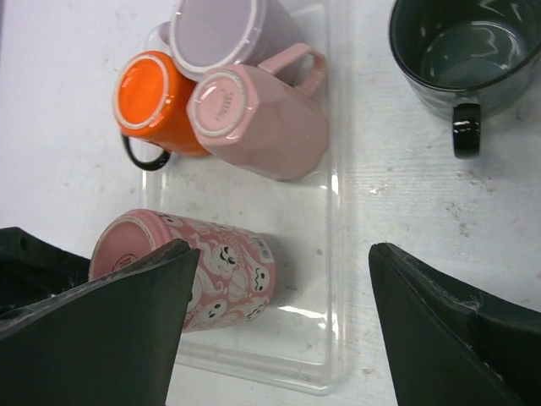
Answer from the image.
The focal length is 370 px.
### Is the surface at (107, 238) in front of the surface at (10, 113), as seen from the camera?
yep

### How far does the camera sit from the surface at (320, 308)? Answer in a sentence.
Measured from the camera, the surface at (320, 308) is 33.1 cm away.

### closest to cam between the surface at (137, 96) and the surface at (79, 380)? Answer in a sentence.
In this photo, of the surface at (137, 96) and the surface at (79, 380), the one closer to the camera is the surface at (79, 380).

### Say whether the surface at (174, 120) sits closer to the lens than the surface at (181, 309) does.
nope

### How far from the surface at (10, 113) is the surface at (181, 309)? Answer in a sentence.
Going straight from the surface at (181, 309) to the surface at (10, 113) covers 66.4 cm.

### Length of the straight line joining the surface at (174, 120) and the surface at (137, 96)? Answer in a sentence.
The distance separating the surface at (174, 120) and the surface at (137, 96) is roughly 4.4 cm.

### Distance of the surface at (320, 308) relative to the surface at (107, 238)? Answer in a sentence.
The distance of the surface at (107, 238) from the surface at (320, 308) is about 18.8 cm.

